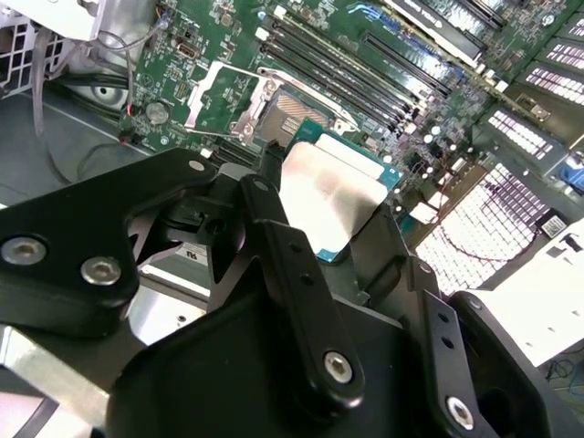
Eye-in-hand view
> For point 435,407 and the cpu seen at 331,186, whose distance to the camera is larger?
cpu seen at 331,186
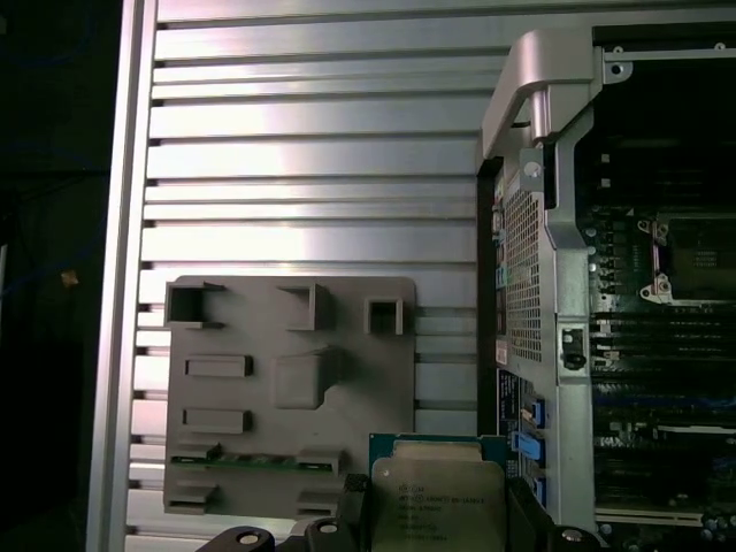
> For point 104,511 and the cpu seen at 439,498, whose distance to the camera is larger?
point 104,511
